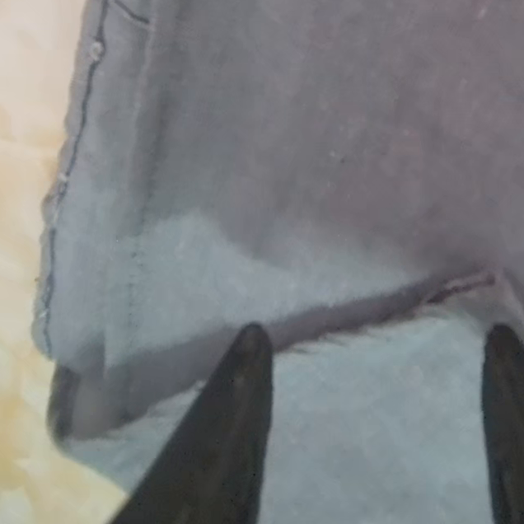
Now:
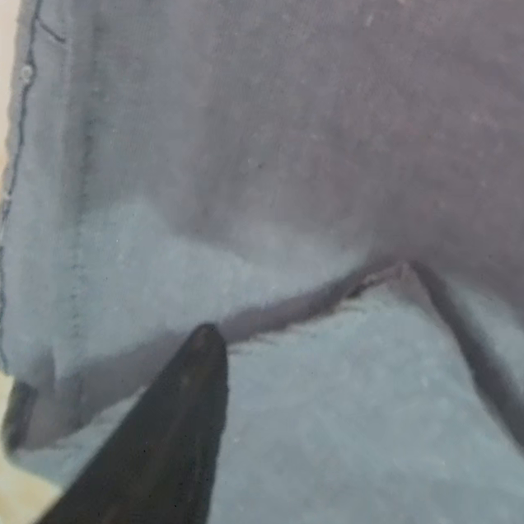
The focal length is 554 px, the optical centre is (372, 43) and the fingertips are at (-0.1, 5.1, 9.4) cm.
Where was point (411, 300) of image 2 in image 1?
[499, 309]
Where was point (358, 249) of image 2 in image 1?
[443, 252]
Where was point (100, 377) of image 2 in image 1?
[151, 368]
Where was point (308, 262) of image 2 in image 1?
[386, 263]
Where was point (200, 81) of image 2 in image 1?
[288, 68]
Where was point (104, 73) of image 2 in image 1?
[184, 55]
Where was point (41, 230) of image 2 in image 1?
[99, 214]
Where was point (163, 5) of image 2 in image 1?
out of view
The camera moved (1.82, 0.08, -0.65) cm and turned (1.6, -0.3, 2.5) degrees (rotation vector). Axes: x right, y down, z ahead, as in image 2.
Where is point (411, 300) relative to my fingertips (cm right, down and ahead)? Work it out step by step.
Same point in image 1: (499, 309)
Lens distortion: small
With the camera's turn undone = (499, 309) rotated by (-1.6, 0.3, -2.5) degrees = (516, 323)
Shift in x = 516 - 411 = 105 px
Pixels from centre = 516 - 372 = 144 px
Depth = (focal length · move right - pixels from centre · move ahead) / shift = (554 · 1.82 - 144 · (-0.65)) / 105 = (1008.28 - (-93.6)) / 105 = 1101.88 / 105 = 10.5 cm
Right of the camera ≈ 0.7 cm
Down from the camera ≈ 4.6 cm
Offset = (right, down, depth) - fingertips = (0.7, 4.6, 10.5) - (-0.1, 5.1, 9.4) = (0.8, -0.5, 1.1) cm
Between the fingers? maybe
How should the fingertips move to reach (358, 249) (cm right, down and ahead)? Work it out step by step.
Same point in image 1: (443, 252)
Lens distortion: small
With the camera's turn undone = (443, 252) rotated by (-1.6, 0.3, -2.5) degrees = (456, 267)
Shift in x = 456 - 358 = 98 px
Pixels from centre = 456 - 372 = 84 px
Depth = (focal length · move right - pixels from centre · move ahead) / shift = (554 · 1.82 - 84 · (-0.65)) / 98 = (1008.28 - (-54.6)) / 98 = 1062.88 / 98 = 10.8 cm
Right of the camera ≈ -0.3 cm
Down from the camera ≈ 3.8 cm
Offset = (right, down, depth) - fingertips = (-0.3, 3.8, 10.8) - (-0.1, 5.1, 9.4) = (-0.2, -1.3, 1.4) cm
Between the fingers? no
